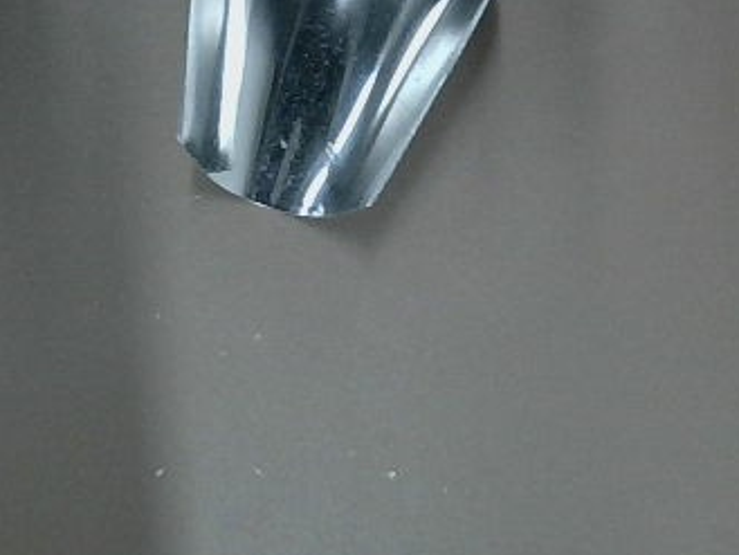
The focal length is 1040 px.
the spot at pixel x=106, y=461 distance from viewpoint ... 0.366 m
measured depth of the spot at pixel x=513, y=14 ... 0.362 m
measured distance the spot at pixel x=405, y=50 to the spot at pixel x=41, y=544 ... 0.216 m
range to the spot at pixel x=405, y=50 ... 0.341 m
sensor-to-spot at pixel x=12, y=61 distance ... 0.354 m
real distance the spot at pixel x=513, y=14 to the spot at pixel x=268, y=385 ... 0.154 m
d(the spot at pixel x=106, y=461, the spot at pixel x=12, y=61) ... 0.145 m
